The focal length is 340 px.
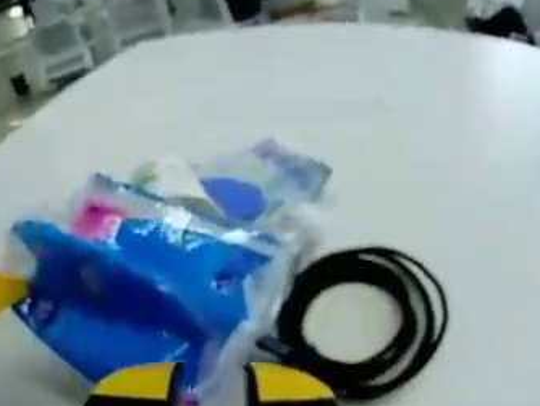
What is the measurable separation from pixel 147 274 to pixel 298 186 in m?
0.181

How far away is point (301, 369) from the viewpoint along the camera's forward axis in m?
0.174

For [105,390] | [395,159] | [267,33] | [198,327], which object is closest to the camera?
[105,390]

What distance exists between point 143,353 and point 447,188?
294 millimetres

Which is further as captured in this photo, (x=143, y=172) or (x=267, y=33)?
(x=267, y=33)

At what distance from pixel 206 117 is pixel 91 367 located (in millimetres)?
381

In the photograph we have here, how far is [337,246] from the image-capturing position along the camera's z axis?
10.25 inches

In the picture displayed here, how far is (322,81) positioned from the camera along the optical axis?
521 millimetres

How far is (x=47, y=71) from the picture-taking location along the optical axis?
7.721 ft

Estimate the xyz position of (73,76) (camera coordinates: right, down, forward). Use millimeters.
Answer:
(-1646, -1124, 2463)

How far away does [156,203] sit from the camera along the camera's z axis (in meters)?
0.181

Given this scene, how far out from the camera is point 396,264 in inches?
9.09

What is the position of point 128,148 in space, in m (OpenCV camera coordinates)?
(-0.183, -0.074, 0.417)

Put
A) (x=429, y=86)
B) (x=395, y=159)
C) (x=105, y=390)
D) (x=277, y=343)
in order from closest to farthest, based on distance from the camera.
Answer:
(x=105, y=390) → (x=277, y=343) → (x=395, y=159) → (x=429, y=86)

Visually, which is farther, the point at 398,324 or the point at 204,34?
the point at 204,34

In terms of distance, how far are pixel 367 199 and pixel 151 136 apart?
0.292m

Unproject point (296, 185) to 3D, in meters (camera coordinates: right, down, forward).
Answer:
(0.024, -0.015, 0.299)

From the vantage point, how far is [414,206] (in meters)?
0.287

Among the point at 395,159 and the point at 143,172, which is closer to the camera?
the point at 143,172

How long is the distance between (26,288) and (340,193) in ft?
0.852

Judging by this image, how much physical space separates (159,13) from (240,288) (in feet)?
9.445

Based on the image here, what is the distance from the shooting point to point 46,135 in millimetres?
510

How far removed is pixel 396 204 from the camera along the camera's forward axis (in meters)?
0.291
